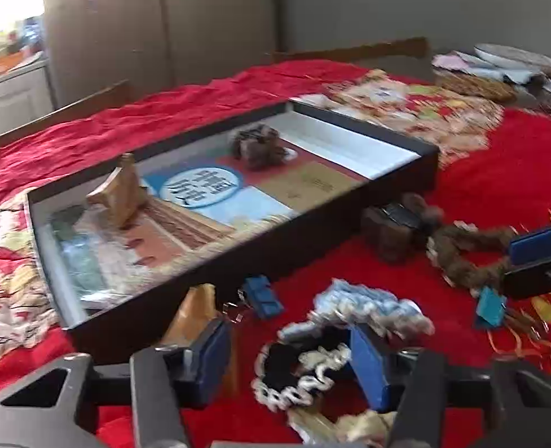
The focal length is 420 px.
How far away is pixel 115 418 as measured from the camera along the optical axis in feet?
0.645

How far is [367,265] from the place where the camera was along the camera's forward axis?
0.288 meters

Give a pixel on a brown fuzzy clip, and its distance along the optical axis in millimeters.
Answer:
[259, 146], 401 millimeters

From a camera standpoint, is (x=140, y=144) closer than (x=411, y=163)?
No

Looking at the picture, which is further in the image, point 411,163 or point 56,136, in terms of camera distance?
point 56,136

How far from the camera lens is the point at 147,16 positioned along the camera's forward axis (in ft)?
4.431

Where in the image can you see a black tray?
(408, 152)

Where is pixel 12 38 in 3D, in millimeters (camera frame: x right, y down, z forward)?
(-1212, -846, 1508)

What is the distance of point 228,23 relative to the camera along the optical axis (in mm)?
1534

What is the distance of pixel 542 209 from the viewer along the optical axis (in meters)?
0.323

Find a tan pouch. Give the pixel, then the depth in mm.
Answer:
(120, 194), 335 mm

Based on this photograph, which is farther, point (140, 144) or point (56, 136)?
point (56, 136)

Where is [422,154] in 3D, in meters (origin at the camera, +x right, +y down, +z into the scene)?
(0.122, -0.058, 0.333)

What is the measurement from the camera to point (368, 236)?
30.0cm

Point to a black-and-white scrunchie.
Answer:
[295,372]

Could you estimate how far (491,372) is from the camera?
0.084 metres

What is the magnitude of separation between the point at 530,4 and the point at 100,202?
1.076 m

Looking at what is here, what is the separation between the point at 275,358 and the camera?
0.207 m

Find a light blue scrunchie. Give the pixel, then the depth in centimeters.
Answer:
[363,310], 19.5 centimeters

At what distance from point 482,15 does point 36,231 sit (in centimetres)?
115.7

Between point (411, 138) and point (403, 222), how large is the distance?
12.3cm

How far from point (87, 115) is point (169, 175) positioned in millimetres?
499
